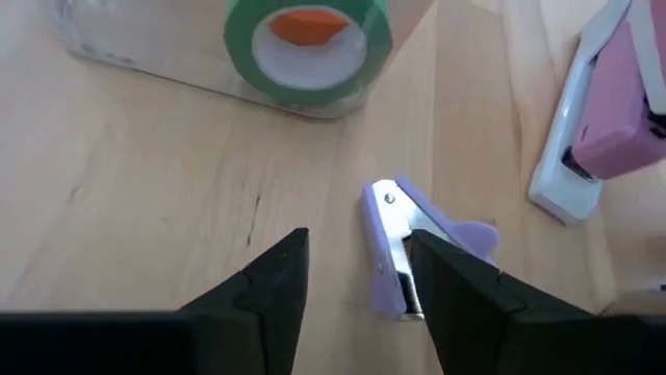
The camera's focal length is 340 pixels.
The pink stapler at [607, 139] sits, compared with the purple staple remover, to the right in the photo.
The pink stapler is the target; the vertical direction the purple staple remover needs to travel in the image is up.
